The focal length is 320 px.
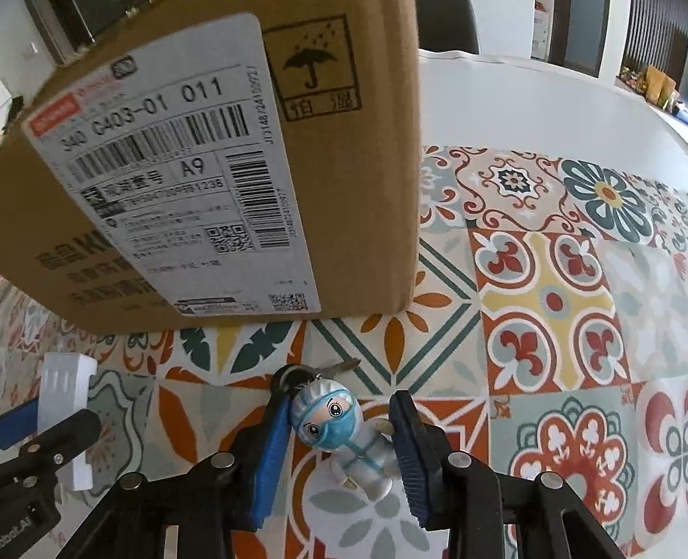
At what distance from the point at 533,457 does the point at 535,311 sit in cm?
7.6

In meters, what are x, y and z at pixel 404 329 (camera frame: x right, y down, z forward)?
(0.030, 0.025, 0.154)

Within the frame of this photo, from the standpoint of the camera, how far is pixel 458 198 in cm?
19.9

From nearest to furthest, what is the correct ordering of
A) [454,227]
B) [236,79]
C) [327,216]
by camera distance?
[236,79], [327,216], [454,227]

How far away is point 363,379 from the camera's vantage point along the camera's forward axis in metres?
0.14

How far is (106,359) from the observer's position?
17.5cm

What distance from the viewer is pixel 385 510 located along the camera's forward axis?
0.357ft

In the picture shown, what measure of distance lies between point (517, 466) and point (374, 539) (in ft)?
0.24

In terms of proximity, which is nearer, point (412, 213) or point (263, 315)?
point (412, 213)

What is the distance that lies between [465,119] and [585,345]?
0.22m

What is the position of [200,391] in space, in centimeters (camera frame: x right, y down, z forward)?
(-7.8, 5.9, 15.2)

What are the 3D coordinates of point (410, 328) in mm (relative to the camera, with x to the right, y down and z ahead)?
(33, 24, 154)

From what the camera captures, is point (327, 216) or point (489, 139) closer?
point (327, 216)

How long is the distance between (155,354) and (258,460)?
0.14 metres

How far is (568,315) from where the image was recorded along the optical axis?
0.468 ft

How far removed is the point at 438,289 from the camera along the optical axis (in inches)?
6.46

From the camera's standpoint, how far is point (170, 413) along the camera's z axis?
14.8cm

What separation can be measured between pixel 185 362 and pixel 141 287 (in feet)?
0.19

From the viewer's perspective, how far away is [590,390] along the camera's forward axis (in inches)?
4.66

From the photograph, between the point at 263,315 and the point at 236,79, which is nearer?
the point at 236,79

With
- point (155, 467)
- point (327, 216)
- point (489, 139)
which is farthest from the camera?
point (489, 139)

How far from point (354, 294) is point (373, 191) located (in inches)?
2.36

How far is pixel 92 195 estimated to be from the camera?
0.249 feet
